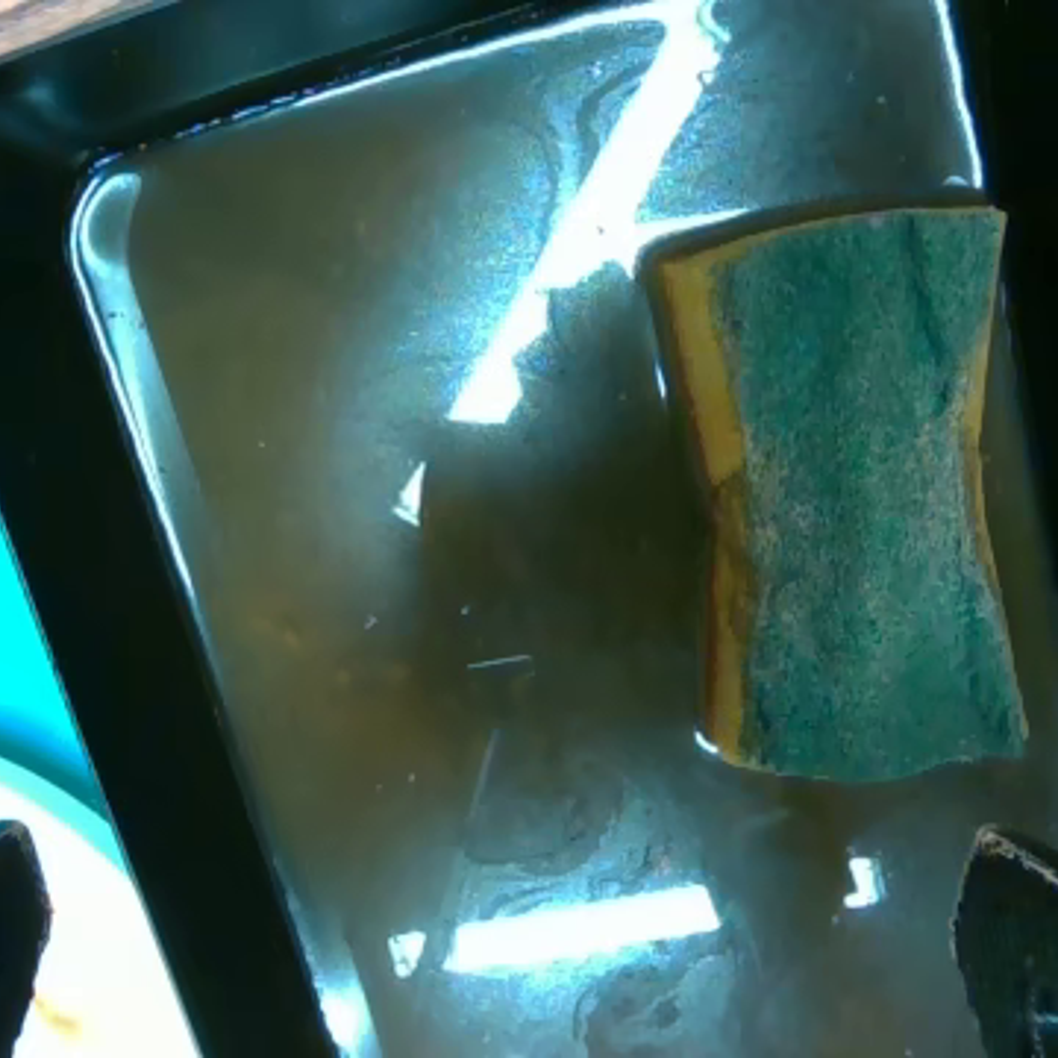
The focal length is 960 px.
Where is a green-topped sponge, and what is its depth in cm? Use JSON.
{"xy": [830, 312], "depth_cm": 15.0}
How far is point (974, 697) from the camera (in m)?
0.162
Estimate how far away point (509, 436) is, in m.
0.190
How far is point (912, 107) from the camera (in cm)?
16.9
